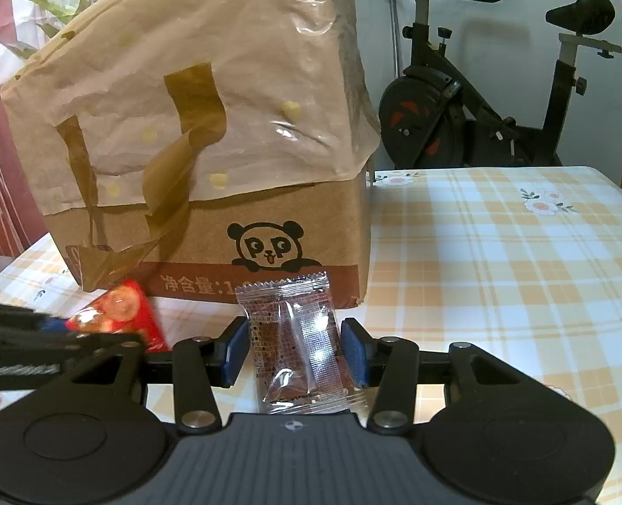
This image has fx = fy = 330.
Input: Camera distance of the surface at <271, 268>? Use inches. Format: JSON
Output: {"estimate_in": 7.8}
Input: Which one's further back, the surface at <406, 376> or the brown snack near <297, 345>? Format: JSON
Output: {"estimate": "brown snack near <297, 345>"}
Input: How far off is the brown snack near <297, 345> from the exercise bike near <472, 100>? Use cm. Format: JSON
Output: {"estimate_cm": 114.3}
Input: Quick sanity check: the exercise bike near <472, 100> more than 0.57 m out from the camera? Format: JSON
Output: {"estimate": true}
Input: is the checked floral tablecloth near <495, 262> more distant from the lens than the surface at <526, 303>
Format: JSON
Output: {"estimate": true}
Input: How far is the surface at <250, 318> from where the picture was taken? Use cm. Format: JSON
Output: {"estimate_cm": 14.3}
